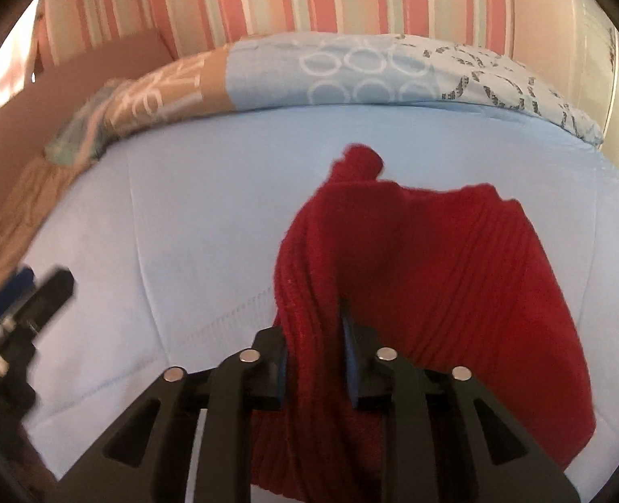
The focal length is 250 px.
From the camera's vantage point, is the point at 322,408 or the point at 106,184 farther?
the point at 106,184

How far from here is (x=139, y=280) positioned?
229mm

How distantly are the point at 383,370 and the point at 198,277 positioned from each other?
0.203 metres

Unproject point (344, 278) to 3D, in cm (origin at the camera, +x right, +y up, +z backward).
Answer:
(1.7, -1.3, -12.3)

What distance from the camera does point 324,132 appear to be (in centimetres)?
39.1

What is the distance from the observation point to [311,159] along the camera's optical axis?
0.335 meters

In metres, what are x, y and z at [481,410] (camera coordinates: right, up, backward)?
(0.047, -0.045, -0.046)

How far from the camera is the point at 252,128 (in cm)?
44.5

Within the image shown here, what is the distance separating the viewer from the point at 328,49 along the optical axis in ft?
1.418

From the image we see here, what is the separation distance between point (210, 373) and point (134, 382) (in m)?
0.164

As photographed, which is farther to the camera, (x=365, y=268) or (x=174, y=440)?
(x=365, y=268)

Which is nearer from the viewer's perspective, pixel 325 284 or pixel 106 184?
pixel 325 284

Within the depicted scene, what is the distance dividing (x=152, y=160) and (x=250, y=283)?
0.434 m

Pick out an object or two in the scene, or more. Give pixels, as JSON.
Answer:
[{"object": "dark red ribbed knit garment", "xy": [454, 279]}]

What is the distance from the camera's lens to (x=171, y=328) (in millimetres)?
188

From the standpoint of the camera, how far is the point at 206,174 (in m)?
0.351

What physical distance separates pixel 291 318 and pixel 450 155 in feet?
1.161

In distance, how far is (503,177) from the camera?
27.2cm
